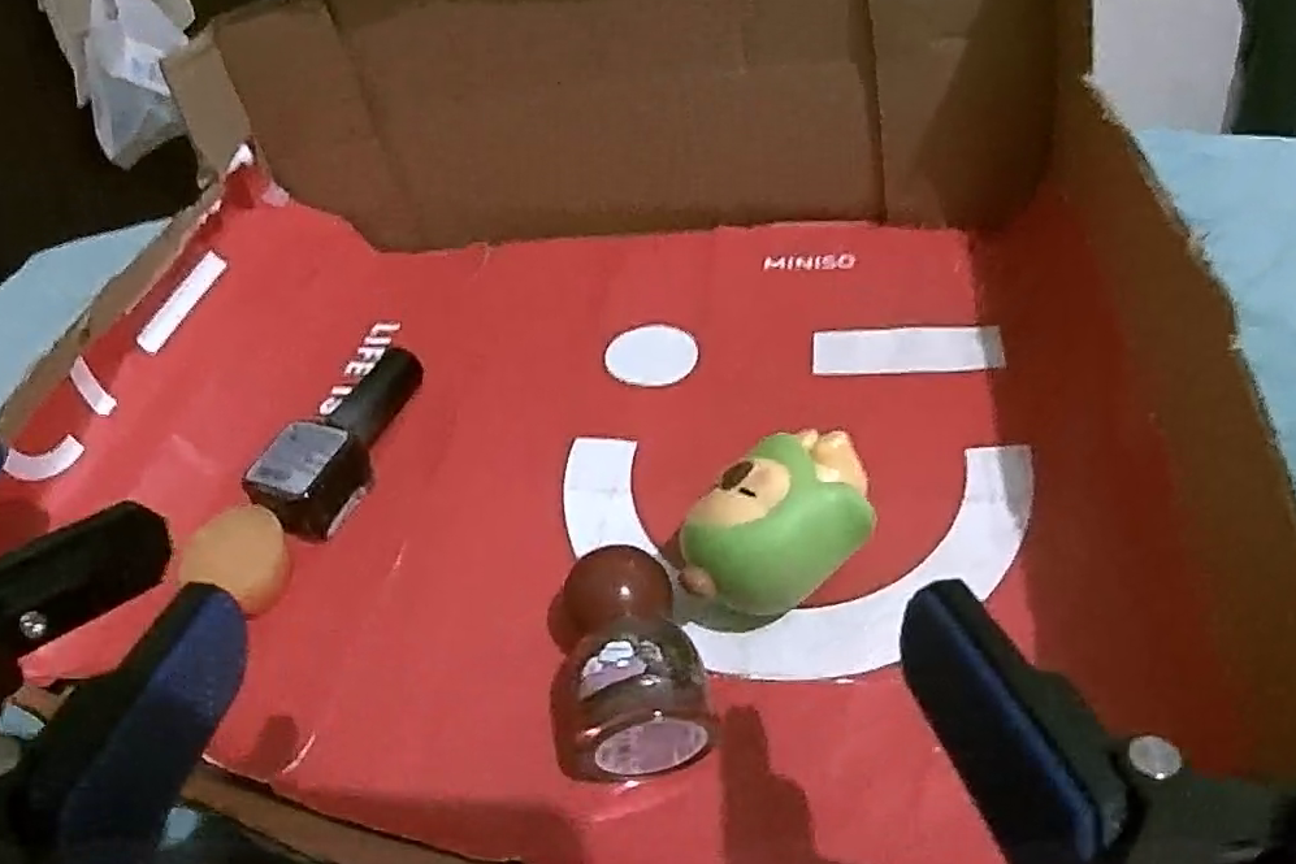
Distance, the brown jar at pixel [636, 716] to the green toy at pixel [788, 511], in cm?
Answer: Approx. 5.5 centimeters.
Let me know the depth of the green toy at pixel [788, 511]. Report lengths in cm.
Answer: Approx. 16.7 centimeters.
Nearer to camera: the black nail polish bottle at pixel [311, 476], or the brown jar at pixel [636, 716]?
Answer: The brown jar.
What's the green toy at pixel [788, 511]'s width, in cm?
Answer: Approx. 4.8 centimeters.
